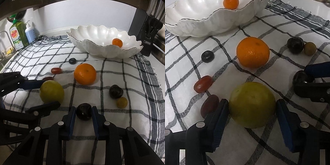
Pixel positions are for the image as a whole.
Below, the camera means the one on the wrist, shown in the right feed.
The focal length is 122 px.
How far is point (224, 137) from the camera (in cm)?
11.9
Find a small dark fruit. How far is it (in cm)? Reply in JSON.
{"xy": [207, 56], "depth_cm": 18.9}
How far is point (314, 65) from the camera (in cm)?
13.4
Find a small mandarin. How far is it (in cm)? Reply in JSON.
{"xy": [230, 2], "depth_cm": 29.0}
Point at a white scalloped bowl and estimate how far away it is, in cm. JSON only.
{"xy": [213, 23], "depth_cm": 18.3}
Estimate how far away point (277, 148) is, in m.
0.107
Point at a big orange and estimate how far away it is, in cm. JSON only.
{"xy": [253, 52], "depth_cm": 15.5}
